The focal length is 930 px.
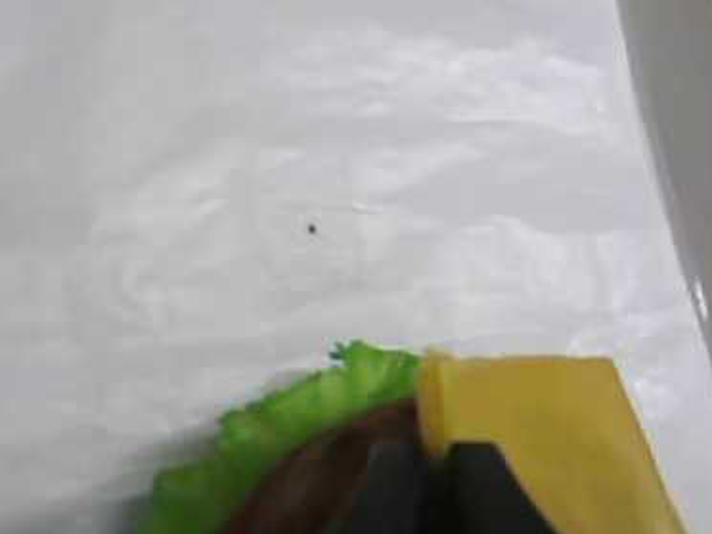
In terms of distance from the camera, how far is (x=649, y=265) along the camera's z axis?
246mm

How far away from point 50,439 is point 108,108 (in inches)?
2.69

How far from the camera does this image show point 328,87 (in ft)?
0.731

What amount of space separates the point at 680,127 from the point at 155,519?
180 millimetres

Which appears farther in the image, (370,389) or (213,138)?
(213,138)

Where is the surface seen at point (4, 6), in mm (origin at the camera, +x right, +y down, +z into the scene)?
(-70, -52, 197)

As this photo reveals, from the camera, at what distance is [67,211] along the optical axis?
190mm

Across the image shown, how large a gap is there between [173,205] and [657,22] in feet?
0.504

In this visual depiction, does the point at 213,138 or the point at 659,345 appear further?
the point at 659,345

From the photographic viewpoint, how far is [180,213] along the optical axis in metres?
0.199

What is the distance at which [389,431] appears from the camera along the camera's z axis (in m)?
0.157

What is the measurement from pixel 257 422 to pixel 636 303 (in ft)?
0.386

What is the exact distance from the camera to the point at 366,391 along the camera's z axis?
0.180 m

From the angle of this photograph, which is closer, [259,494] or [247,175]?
[259,494]

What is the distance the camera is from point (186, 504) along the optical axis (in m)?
0.161

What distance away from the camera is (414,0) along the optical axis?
0.241 metres

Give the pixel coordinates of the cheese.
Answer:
[575, 473]

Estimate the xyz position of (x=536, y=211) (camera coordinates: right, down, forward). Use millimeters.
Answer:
(46, -14, 237)
